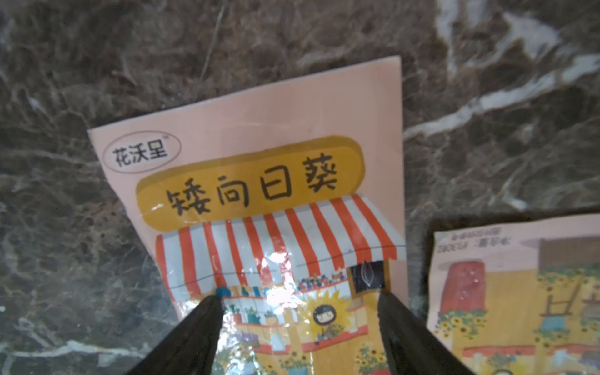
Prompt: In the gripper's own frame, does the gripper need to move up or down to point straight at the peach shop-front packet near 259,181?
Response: Up.

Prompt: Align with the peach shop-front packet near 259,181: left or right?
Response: Left.

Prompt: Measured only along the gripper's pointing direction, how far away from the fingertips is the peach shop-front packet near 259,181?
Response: 1.1cm.

